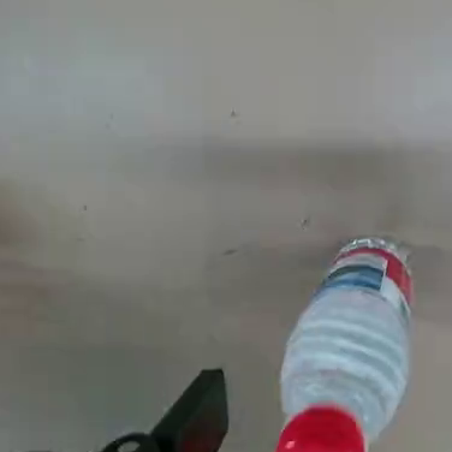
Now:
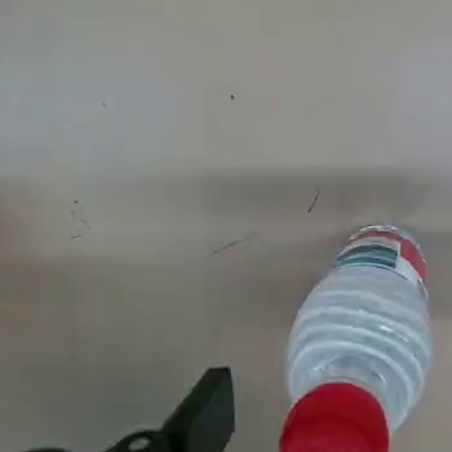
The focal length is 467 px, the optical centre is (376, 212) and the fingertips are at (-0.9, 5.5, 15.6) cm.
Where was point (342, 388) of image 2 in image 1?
[324, 412]
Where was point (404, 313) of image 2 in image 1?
[383, 341]
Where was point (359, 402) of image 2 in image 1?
[339, 425]
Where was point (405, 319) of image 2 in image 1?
[384, 346]
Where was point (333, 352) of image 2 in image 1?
[319, 377]
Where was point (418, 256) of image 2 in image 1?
[404, 272]
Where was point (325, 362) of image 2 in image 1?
[312, 385]
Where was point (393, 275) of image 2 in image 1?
[376, 301]
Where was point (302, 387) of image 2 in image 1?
[295, 403]
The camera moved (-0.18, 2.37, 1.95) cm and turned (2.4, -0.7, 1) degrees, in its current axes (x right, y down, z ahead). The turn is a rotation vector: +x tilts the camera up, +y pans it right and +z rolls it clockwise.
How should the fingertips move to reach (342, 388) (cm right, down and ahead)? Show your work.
Match in image 1: (324, 412)
Lens distortion: small
With the camera's turn undone = (324, 412) rotated by (-2.4, 0.7, -1) degrees = (333, 436)
Shift in y = 436 - 388 = 48 px
Pixels from centre = 436 - 212 = 224 px
Depth = (focal length * move down - pixels from centre * move ahead) / shift = (467 * 2.37 - 224 * 1.95) / 48 = (1106.79 - 436.8) / 48 = 669.99 / 48 = 14.0 cm
Right of the camera = (x - centre x) * depth / focal length = (342 - 376) * 14.0 / 467 = -1.0 cm
Down from the camera = (y - centre y) * depth / focal length = (388 - 212) * 14.0 / 467 = 5.3 cm
From the fingertips = (right, down, depth) - fingertips = (-1.0, 5.3, 14.0) - (-0.9, 5.5, 15.6) = (-0.1, -0.2, -1.6) cm
Between the fingers? yes
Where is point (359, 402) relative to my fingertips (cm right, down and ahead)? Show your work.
Match in image 1: (339, 425)
Lens distortion: small
With the camera's turn undone = (339, 425) rotated by (-2.4, 0.7, -1) degrees = (348, 449)
Shift in y = 449 - 402 = 47 px
Pixels from centre = 449 - 212 = 237 px
Depth = (focal length * move down - pixels from centre * move ahead) / shift = (467 * 2.37 - 237 * 1.95) / 47 = (1106.79 - 462.15) / 47 = 644.64 / 47 = 13.7 cm
Right of the camera = (x - centre x) * depth / focal length = (359 - 376) * 13.7 / 467 = -0.5 cm
Down from the camera = (y - centre y) * depth / focal length = (402 - 212) * 13.7 / 467 = 5.6 cm
From the fingertips = (right, down, depth) - fingertips = (-0.5, 5.6, 13.7) - (-0.9, 5.5, 15.6) = (0.4, 0.1, -1.9) cm
Between the fingers? yes
